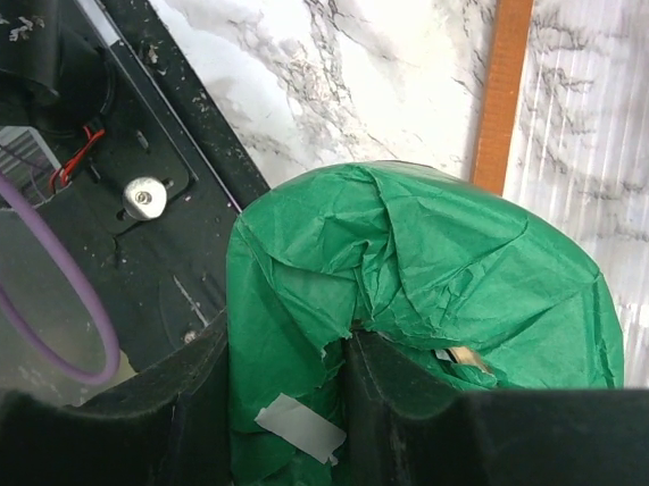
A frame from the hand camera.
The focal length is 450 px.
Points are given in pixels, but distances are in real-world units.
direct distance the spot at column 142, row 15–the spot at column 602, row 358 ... 33.0 cm
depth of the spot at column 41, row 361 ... 30.4 cm
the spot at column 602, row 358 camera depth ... 11.8 cm
